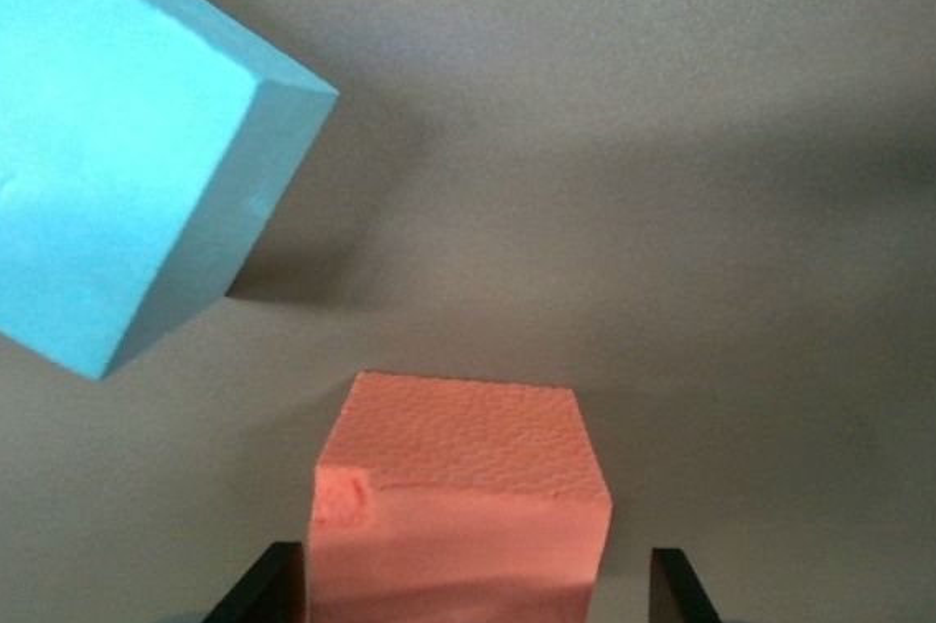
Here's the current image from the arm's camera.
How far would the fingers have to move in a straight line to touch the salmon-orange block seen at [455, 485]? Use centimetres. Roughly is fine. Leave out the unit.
6
